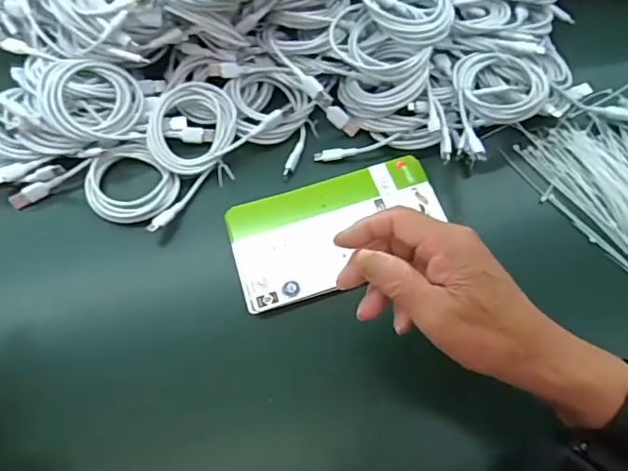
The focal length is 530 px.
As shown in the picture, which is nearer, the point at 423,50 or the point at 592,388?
the point at 592,388

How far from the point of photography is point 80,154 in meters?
0.49

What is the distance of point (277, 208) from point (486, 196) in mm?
201

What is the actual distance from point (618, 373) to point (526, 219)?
197mm

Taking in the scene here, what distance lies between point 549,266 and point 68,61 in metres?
0.47

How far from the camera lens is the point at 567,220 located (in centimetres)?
45.4

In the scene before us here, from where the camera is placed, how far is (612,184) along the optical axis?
1.503 ft

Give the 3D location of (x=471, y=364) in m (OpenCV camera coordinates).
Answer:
(0.095, 0.077, 0.315)

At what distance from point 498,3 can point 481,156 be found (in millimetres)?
185

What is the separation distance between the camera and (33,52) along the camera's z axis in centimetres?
49.2

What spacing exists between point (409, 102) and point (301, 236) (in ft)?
0.52

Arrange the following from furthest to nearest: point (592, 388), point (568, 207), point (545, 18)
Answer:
1. point (545, 18)
2. point (568, 207)
3. point (592, 388)

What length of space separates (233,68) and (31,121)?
0.19m

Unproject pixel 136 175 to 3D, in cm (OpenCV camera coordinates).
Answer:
(-17.2, -5.8, 50.9)

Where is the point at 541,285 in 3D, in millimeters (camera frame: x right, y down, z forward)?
(209, 46, 482)

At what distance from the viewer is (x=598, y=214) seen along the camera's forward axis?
0.45 meters

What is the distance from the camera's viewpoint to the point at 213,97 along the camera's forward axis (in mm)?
485

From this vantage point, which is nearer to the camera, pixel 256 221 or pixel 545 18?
pixel 256 221

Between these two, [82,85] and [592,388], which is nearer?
[592,388]

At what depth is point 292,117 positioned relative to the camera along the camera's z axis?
0.51 m

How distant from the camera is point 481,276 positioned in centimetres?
31.0

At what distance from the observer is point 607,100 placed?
50.7 centimetres

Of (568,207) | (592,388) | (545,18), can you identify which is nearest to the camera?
(592,388)
